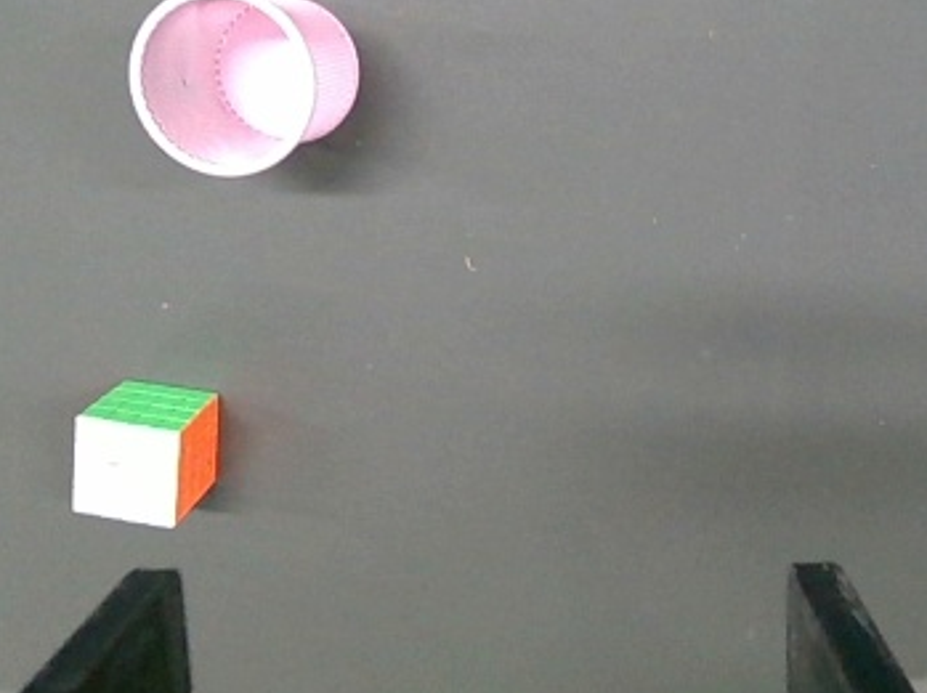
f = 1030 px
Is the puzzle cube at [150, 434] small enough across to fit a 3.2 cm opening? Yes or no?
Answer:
no
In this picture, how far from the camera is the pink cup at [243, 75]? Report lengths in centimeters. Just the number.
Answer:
58.1
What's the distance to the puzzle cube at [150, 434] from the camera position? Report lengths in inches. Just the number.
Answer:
22.5
